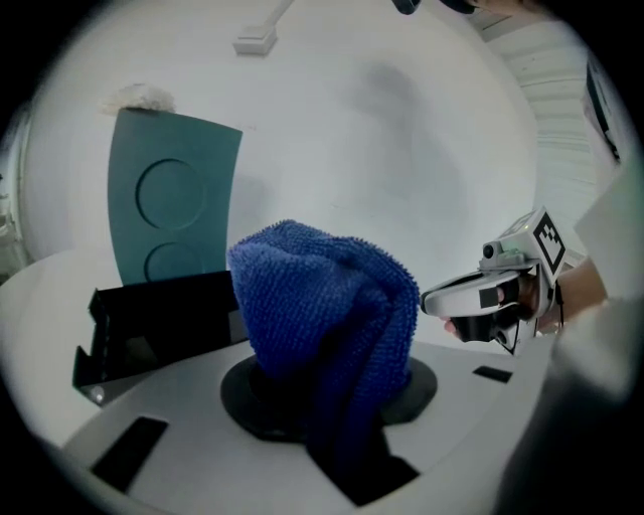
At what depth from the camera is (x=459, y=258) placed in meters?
0.501

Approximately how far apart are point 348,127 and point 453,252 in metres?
0.571

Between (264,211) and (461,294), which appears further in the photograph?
(264,211)

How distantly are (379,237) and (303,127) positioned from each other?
351 millimetres

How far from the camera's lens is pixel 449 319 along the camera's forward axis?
0.144 metres

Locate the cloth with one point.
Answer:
[323,312]

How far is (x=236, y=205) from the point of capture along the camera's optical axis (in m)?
0.330

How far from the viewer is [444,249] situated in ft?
1.557

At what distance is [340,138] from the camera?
12.32 inches

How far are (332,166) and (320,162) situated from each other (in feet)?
0.101

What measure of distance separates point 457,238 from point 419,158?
34.3 cm

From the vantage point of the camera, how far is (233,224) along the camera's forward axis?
1.128 ft

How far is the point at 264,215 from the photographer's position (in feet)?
1.152

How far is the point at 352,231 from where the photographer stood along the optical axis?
0.402 m

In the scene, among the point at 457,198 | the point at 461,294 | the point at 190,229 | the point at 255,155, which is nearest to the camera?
the point at 461,294

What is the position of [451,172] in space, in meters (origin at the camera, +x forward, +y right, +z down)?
(0.375, 0.425, -0.275)

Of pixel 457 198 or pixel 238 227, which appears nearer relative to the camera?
pixel 238 227

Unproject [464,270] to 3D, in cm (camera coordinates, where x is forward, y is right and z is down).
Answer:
(52.5, 62.5, 6.5)
